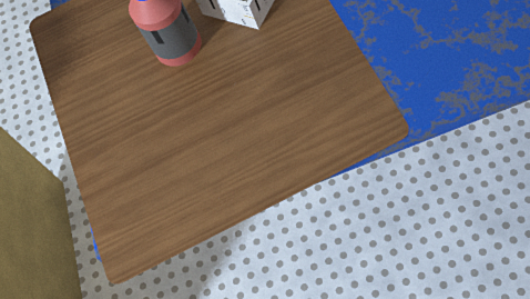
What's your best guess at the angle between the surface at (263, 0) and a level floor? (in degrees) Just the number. 90
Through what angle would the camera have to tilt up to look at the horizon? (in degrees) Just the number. 60
